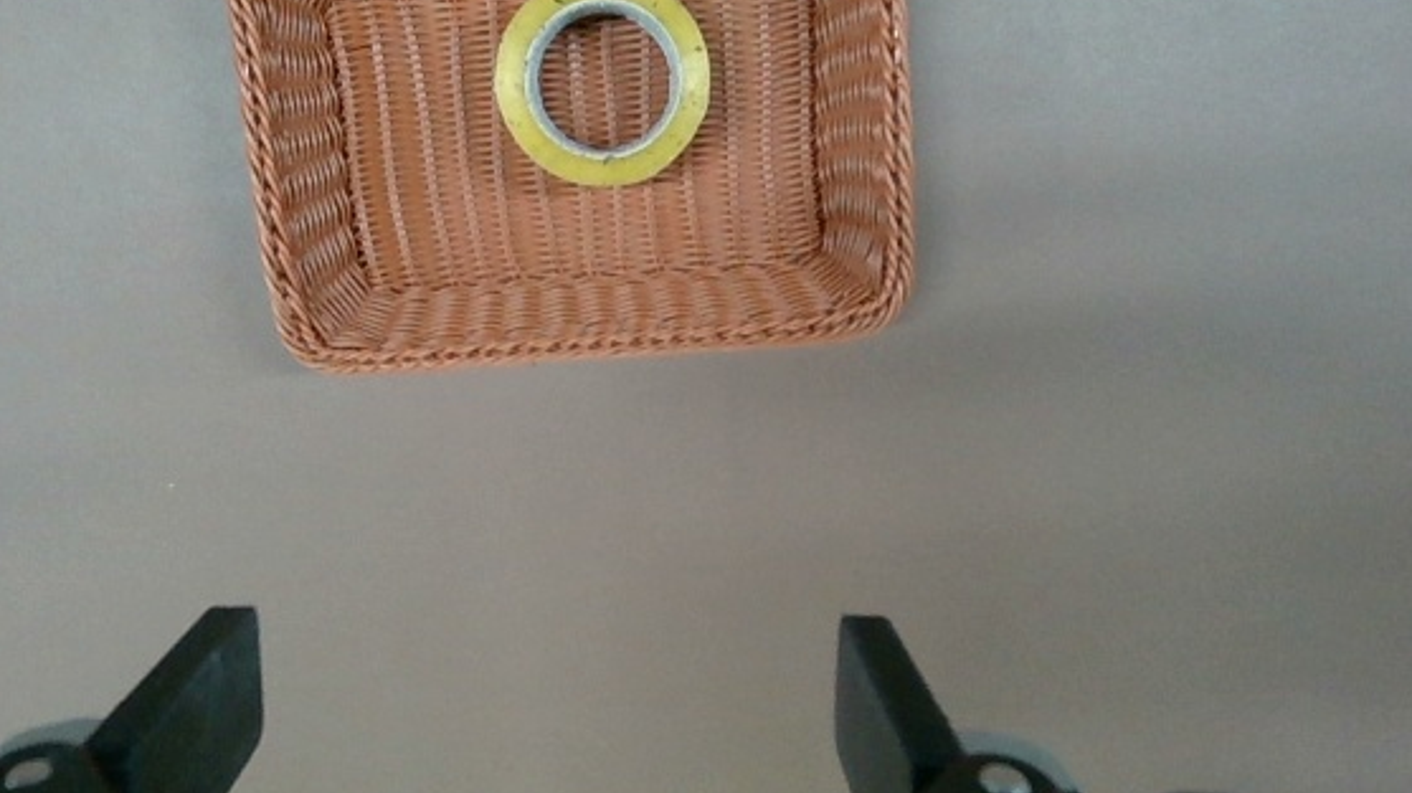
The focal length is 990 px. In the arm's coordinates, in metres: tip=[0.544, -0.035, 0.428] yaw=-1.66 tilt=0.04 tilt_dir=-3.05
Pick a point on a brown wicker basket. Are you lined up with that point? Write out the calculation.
Brown wicker basket: pixel (571, 315)
Where the gripper would land: (591, 321)
Error right in the picture ≈ -0.011 m
Error up in the picture ≈ 0.003 m
Picture right, in the arm's axes = (cos(yaw), sin(yaw)) = (cos(-1.66), sin(-1.66)) = (-0.089, -0.996)
Picture up, in the arm's axes = (-sin(yaw), cos(yaw)) = (0.996, -0.089)
Move = error right × picture right + error up × picture up = -0.011 × (-0.089, -0.996) + 0.003 × (0.996, -0.089) = (0.004, 0.011) m
Target = tip + move = (0.544, -0.035) + (0.004, 0.011) = (0.548, -0.024) m
Length of the move = √(0.004² + 0.011²) = 0.012 m
Lined up (within 0.02 m)? 0.012 < 0.02, so yes
